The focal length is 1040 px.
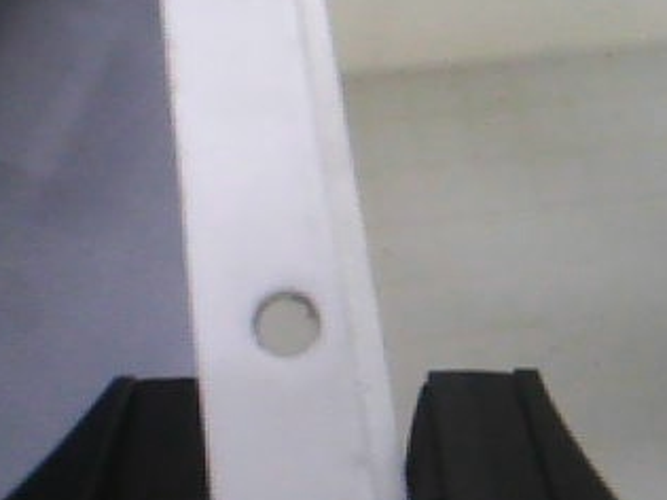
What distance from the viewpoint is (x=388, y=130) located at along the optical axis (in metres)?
0.333

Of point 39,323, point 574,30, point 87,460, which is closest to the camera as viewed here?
point 87,460

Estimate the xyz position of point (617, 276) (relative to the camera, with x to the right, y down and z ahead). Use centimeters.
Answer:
(8.7, 0.8, 32.2)

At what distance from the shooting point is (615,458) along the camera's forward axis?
0.996 feet

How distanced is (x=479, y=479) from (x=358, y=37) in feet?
0.818

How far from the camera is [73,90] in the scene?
1185mm

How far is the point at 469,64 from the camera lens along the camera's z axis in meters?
0.341

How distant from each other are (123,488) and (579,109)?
27.3 centimetres

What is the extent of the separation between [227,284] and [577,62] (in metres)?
0.271

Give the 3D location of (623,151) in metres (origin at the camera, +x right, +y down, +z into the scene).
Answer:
(0.093, -0.032, 0.336)

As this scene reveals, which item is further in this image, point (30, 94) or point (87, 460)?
point (30, 94)

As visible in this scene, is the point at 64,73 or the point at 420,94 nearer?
the point at 420,94

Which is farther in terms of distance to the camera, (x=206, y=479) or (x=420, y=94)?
(x=420, y=94)

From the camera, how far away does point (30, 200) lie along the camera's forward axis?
113.0cm

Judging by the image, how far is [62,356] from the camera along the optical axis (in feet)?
3.533

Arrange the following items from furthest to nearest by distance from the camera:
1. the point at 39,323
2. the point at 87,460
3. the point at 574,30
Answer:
the point at 39,323 > the point at 574,30 > the point at 87,460

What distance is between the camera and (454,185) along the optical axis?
1.074ft

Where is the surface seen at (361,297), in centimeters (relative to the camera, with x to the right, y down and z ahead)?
(0.3, 0.4, 9.9)

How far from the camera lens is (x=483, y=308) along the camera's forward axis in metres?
0.315

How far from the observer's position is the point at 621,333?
31.6 centimetres

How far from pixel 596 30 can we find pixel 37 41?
989 mm

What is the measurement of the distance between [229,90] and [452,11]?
21.9cm

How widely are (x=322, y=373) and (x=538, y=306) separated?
9.14 inches
